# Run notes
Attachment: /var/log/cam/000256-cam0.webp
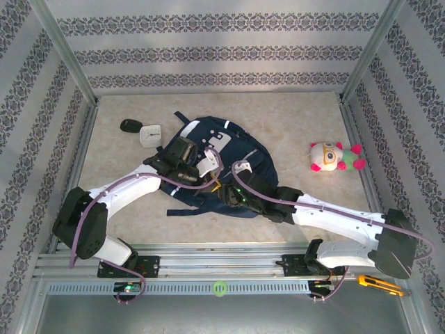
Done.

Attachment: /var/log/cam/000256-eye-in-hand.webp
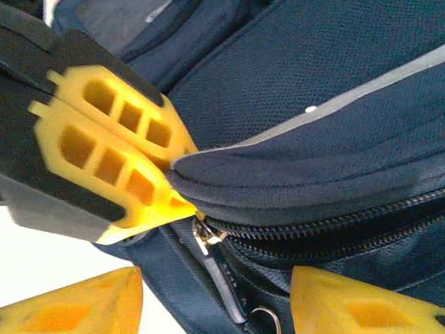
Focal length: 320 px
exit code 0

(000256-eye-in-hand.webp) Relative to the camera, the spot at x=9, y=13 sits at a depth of 87 millimetres.
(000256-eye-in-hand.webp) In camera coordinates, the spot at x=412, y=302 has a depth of 70 millimetres.
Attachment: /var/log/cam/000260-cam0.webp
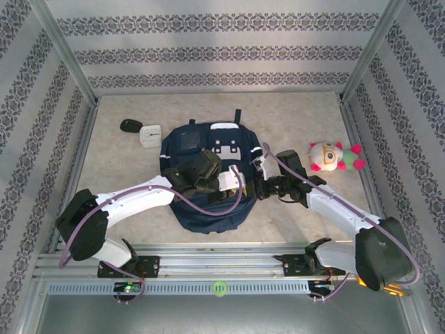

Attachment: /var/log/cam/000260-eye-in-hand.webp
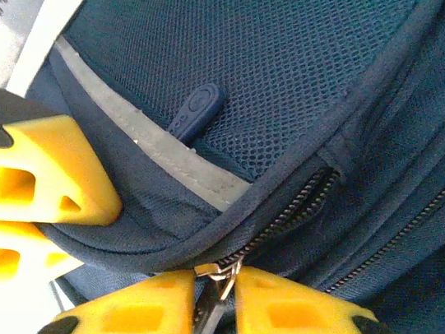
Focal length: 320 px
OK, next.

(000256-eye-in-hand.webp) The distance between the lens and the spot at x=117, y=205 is 96 millimetres.
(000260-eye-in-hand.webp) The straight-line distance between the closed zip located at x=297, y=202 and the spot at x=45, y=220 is 68 millimetres.
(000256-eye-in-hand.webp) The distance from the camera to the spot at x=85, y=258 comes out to 281 millimetres.
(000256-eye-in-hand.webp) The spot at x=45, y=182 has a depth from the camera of 83 millimetres.
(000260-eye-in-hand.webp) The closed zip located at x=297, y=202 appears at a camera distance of 77 millimetres.
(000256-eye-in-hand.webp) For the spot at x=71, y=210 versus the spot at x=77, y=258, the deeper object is the spot at x=77, y=258.
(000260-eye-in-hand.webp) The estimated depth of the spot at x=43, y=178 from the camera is 83 millimetres.
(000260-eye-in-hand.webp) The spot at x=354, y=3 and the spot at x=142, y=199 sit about 82 millimetres from each other.
